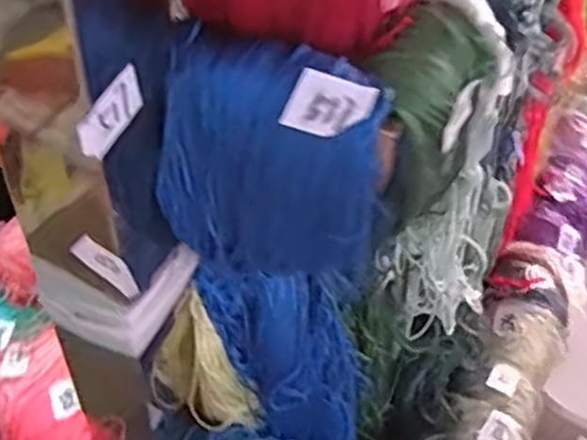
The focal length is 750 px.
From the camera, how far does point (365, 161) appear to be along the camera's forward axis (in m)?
0.259

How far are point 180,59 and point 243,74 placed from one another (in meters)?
0.025

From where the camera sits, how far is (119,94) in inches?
9.50

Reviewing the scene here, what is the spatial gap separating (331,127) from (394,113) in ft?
0.074

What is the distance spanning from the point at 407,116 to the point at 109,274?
13.3 centimetres

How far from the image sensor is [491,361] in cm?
56.0

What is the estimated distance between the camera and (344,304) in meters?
0.411

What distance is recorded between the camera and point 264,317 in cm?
39.8

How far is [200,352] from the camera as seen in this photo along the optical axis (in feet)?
1.338

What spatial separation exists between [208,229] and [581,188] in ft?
1.646

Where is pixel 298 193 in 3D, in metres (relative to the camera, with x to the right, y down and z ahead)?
(0.002, -0.010, 0.270)

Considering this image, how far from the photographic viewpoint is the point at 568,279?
25.24 inches

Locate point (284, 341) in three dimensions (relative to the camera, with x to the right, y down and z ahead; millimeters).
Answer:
(-5, 65, 413)

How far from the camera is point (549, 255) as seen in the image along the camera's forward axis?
0.639 meters

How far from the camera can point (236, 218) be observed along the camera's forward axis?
0.984 feet

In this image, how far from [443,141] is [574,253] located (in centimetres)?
41.8

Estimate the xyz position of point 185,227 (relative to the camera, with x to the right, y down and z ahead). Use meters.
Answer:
(-0.045, 0.002, 0.309)
